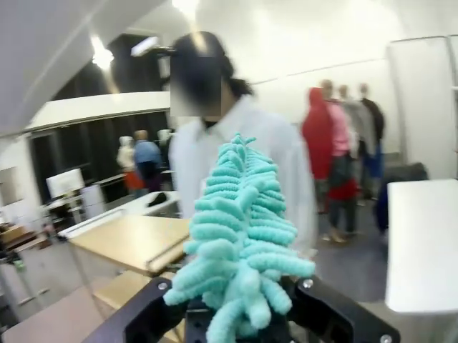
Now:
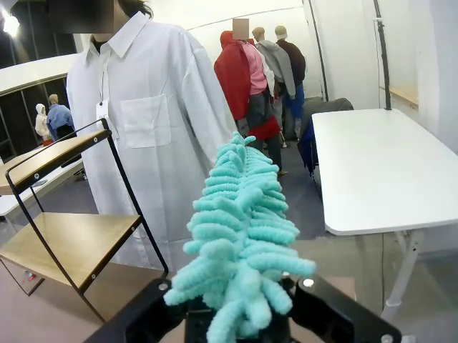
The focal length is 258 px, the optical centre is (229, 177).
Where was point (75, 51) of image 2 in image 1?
[162, 88]
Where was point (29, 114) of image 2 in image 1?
[113, 144]
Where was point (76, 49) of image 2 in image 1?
[163, 87]
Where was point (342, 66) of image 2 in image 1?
[421, 125]
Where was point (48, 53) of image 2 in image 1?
[138, 88]
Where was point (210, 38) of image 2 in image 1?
[294, 92]
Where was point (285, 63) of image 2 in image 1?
[367, 122]
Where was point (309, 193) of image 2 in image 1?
[379, 255]
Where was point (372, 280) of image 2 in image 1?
out of view
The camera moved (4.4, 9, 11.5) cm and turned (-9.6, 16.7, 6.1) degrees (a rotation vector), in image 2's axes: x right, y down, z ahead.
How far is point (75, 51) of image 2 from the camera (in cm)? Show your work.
Match in image 1: (162, 88)
Lens distortion: too large to triangulate
Depth by eye ≈ 576.1 cm
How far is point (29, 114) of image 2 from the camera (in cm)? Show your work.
Match in image 1: (113, 144)
Lens distortion: too large to triangulate
Depth by eye ≈ 491.4 cm
